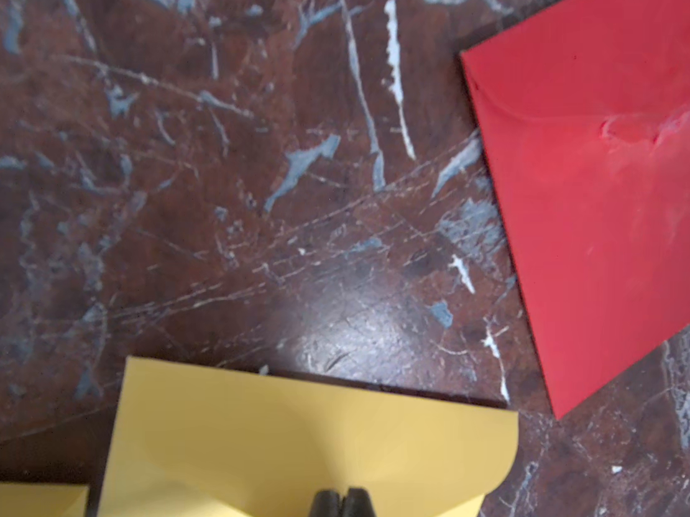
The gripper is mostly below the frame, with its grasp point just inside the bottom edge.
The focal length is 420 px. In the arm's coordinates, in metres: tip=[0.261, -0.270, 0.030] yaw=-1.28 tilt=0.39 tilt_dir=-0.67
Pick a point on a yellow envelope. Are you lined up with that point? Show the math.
Yellow envelope: at (230, 445)
Spot straight below the gripper: (325, 470)
Offset right in the image ~ -0.023 m
Offset up in the image ~ 0.010 m
Image right, in the arm's axes = (cos(yaw), sin(yaw)) = (cos(-1.28), sin(-1.28)) = (0.287, -0.958)
Image up, in the arm's axes = (-sin(yaw), cos(yaw)) = (0.958, 0.287)
Move = offset right * image right + offset up * image up = -0.023 * (0.287, -0.958) + 0.010 * (0.958, 0.287) = (0.003, 0.025) m
New position = tip + move = (0.261, -0.270) + (0.003, 0.025) = (0.264, -0.245) m
Length of the move = sqrt(0.003**2 + 0.025**2) = 0.025 m
Lined up (within 0.02 m)? 0.025 >= 0.02, so no
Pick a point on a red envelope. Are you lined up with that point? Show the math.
Red envelope: at (636, 91)
Spot straight below the gripper: (325, 470)
Offset right in the image ~ 0.084 m
Offset up in the image ~ 0.089 m
Image right, in the arm's axes = (cos(yaw), sin(yaw)) = (cos(-1.28), sin(-1.28)) = (0.287, -0.958)
Image up, in the arm's axes = (-sin(yaw), cos(yaw)) = (0.958, 0.287)
Move = offset right * image right + offset up * image up = 0.084 * (0.287, -0.958) + 0.089 * (0.958, 0.287) = (0.109, -0.055) m
New position = tip + move = (0.261, -0.270) + (0.109, -0.055) = (0.370, -0.325) m
Length of the move = sqrt(0.109**2 + (-0.055)**2) = 0.122 m
Lined up (within 0.02 m)? 0.122 >= 0.02, so no
